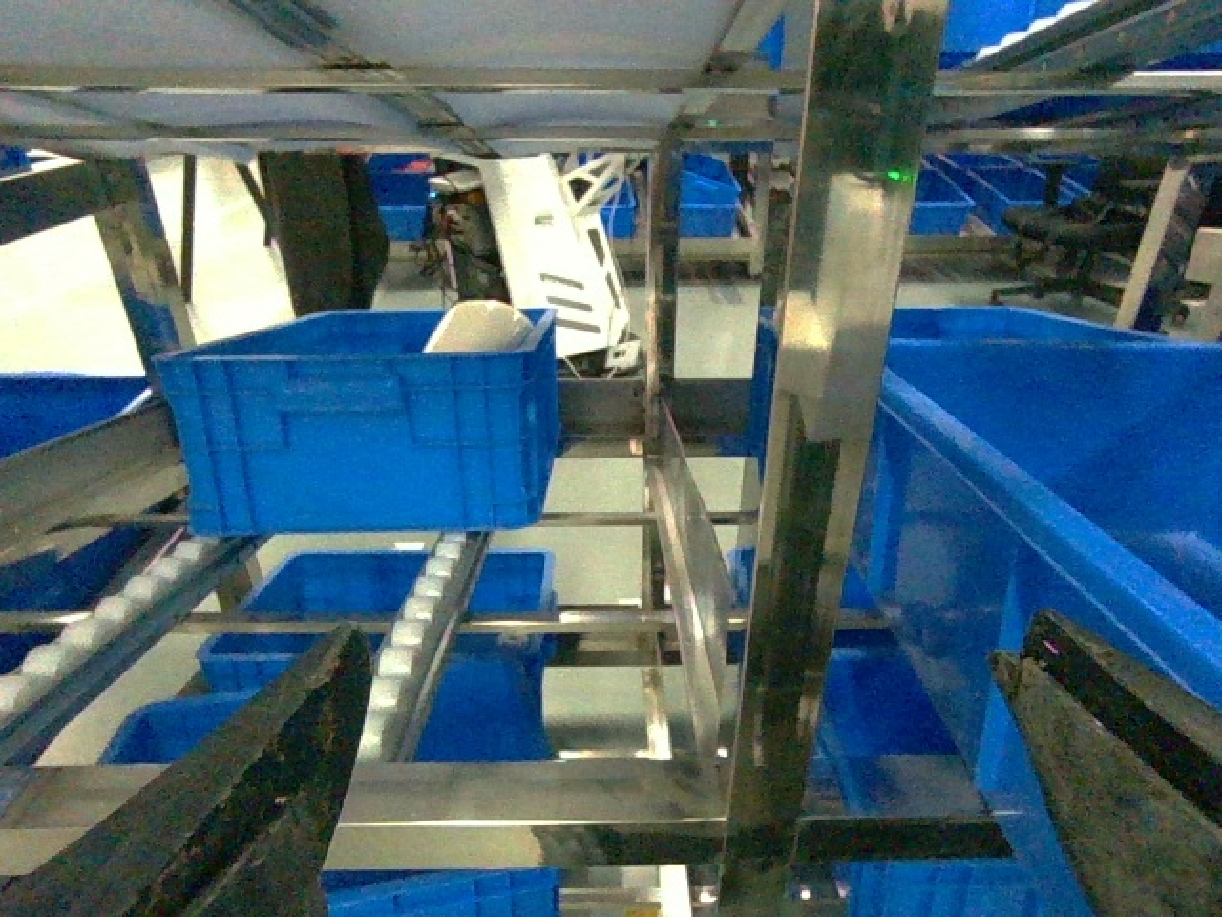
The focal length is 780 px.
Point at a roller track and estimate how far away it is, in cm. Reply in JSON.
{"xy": [411, 640], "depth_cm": 54.8}
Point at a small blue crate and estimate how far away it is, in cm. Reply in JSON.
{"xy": [354, 423], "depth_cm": 65.4}
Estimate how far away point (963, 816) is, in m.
0.40
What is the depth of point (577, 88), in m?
0.45
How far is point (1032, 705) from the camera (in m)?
0.10
